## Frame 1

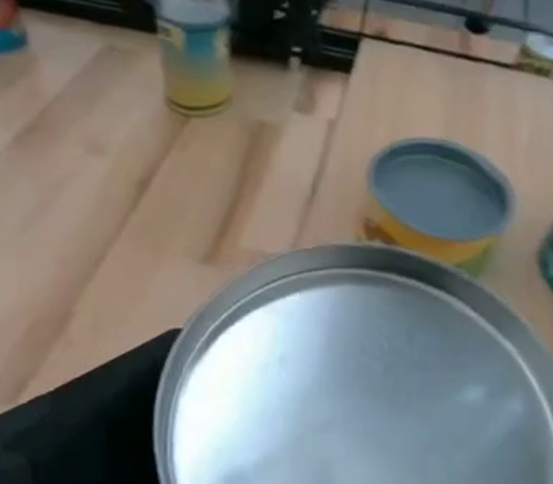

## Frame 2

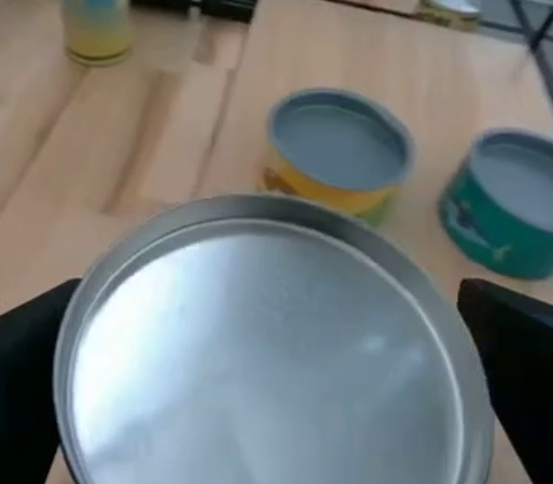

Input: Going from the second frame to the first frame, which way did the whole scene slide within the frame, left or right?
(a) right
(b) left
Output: (a) right
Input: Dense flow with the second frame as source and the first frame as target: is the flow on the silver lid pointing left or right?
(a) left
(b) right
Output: (b) right
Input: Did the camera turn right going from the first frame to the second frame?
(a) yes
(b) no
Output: (a) yes
